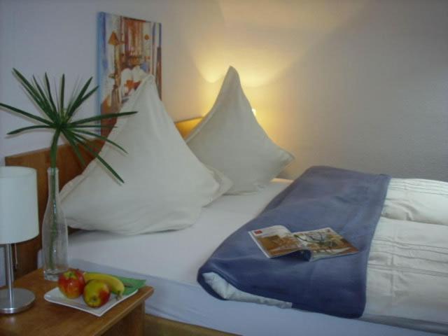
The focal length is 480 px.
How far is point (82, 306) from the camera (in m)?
1.445
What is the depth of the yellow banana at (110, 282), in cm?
149.3
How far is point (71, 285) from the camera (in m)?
1.445
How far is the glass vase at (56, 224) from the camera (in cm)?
161.9
